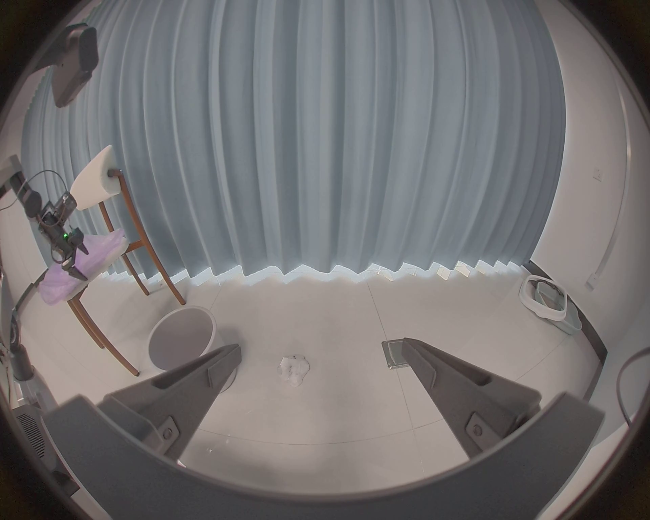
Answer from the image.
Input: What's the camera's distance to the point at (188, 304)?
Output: 766 mm
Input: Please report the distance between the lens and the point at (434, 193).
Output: 691 mm
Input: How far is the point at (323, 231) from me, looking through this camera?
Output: 808 mm
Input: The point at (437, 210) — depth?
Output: 730 mm
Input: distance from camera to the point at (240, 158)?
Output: 617 mm
